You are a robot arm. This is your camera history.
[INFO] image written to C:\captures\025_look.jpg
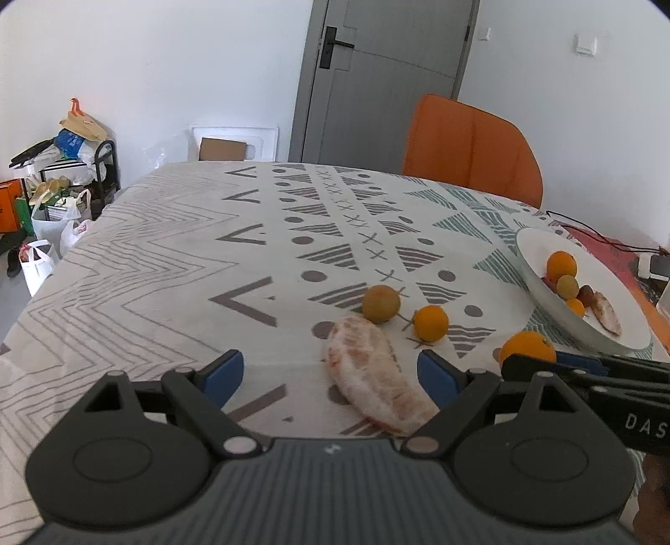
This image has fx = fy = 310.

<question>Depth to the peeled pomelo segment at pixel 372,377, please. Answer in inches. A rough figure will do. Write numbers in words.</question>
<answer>Six inches</answer>
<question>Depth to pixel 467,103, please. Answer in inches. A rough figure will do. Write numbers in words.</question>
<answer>Fifty-five inches</answer>
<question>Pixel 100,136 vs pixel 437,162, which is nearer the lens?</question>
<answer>Pixel 437,162</answer>
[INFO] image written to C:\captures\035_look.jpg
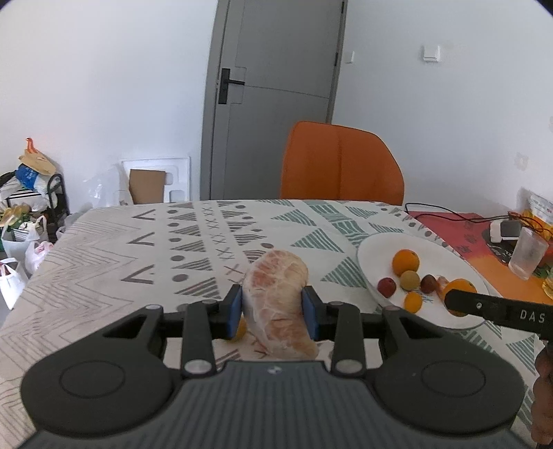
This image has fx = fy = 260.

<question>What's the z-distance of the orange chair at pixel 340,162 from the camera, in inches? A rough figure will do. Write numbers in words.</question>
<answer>Thirty-three inches</answer>
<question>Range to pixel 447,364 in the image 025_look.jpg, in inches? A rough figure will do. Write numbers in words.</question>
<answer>Five inches</answer>
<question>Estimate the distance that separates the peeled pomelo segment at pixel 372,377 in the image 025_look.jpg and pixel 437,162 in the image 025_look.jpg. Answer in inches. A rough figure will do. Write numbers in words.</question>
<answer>Twenty-six inches</answer>
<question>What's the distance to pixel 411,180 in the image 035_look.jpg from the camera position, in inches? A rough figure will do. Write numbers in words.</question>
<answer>Forty-three inches</answer>
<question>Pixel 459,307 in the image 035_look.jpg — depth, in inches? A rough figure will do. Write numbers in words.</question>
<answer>Seven inches</answer>
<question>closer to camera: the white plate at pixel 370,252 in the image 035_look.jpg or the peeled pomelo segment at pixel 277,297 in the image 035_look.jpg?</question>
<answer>The peeled pomelo segment</answer>
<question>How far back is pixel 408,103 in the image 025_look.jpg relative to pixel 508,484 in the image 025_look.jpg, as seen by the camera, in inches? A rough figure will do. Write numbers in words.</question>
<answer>Fifty-seven inches</answer>
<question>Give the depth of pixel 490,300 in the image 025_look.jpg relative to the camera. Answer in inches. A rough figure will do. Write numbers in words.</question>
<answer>Ten inches</answer>
